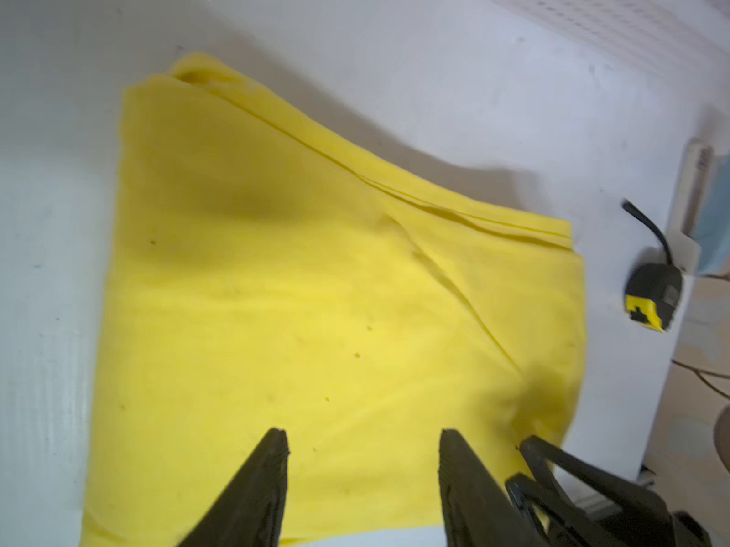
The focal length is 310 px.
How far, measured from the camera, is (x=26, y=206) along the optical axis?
154 millimetres

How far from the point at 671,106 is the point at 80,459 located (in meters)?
0.617

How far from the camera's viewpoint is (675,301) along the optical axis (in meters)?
0.367

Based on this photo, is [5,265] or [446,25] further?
[446,25]

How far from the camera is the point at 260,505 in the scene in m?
0.071

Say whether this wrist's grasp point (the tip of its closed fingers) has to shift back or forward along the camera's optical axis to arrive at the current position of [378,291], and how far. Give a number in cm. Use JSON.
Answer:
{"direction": "forward", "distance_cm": 10.5}

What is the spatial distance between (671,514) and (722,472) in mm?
460

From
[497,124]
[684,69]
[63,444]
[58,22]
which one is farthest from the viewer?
[684,69]

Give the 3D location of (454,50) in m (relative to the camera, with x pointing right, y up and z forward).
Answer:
(0.068, 0.158, 0.231)

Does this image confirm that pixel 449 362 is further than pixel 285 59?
Yes

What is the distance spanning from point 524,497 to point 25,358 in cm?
31.2

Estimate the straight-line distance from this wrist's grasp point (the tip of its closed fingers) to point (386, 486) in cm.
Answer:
17.6

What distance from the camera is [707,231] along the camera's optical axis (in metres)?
0.361

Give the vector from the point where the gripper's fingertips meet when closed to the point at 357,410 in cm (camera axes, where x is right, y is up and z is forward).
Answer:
(-0.4, -3.7, 11.4)

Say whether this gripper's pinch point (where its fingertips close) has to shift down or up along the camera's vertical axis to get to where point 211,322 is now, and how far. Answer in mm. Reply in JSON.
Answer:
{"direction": "up", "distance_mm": 25}

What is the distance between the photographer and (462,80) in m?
0.238

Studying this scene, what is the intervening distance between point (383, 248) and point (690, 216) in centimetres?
43.4

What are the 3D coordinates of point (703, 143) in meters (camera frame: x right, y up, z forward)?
(0.413, 0.148, 0.373)

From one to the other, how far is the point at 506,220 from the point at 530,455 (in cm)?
16.4

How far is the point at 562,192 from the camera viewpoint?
30.3cm

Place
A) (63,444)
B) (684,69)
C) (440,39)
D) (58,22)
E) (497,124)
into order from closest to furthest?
(58,22)
(63,444)
(440,39)
(497,124)
(684,69)

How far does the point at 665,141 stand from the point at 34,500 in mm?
636

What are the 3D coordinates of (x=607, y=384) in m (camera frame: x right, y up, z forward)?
(0.323, -0.139, 0.408)

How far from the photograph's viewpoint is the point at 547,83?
27.2 cm

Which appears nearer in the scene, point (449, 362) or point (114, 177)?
point (114, 177)

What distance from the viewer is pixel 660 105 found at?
343 mm

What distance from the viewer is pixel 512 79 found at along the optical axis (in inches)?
10.09
